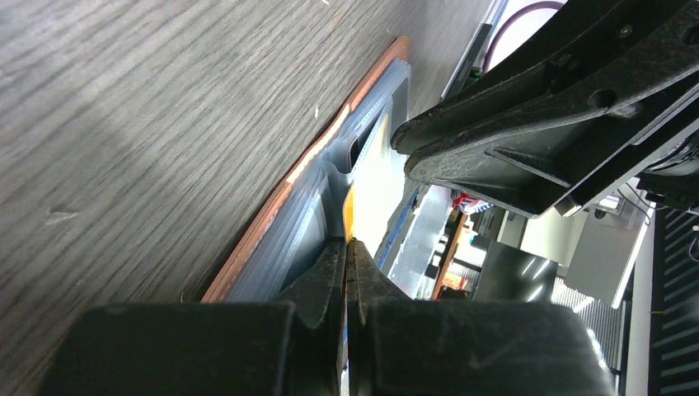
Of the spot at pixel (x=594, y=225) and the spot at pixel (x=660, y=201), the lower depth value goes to the spot at pixel (x=660, y=201).
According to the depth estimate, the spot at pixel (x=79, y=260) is 6.1 cm from the camera.
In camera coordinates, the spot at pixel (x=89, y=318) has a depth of 3.4 cm.
